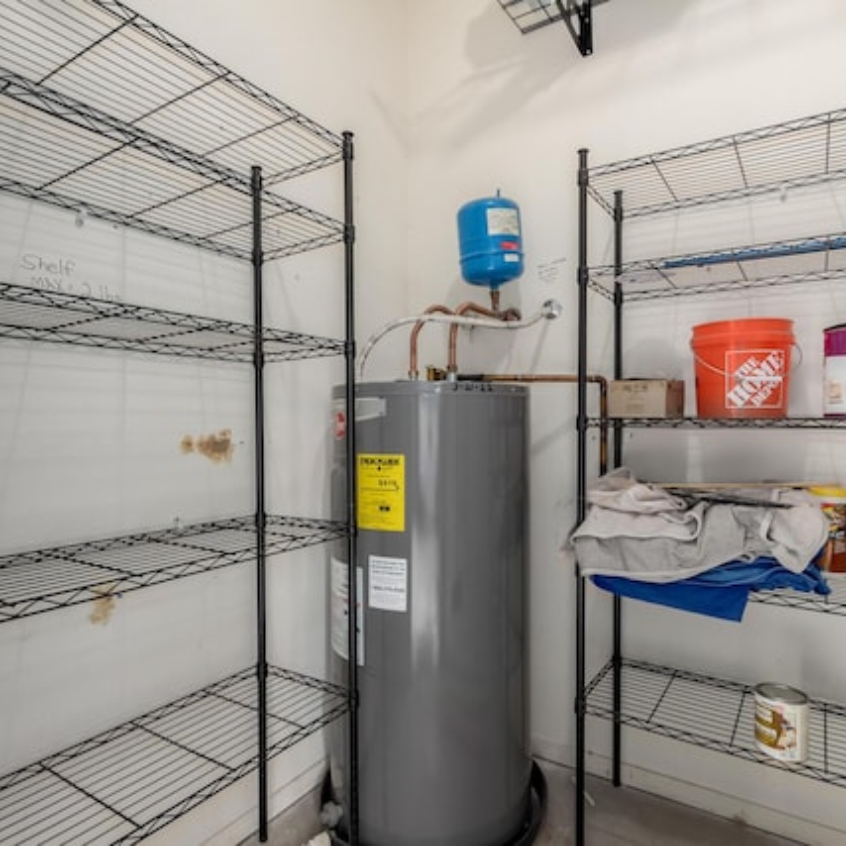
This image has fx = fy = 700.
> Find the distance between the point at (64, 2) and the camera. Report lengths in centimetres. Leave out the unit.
156.3
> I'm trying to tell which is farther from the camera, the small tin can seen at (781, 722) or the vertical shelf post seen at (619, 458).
vertical shelf post
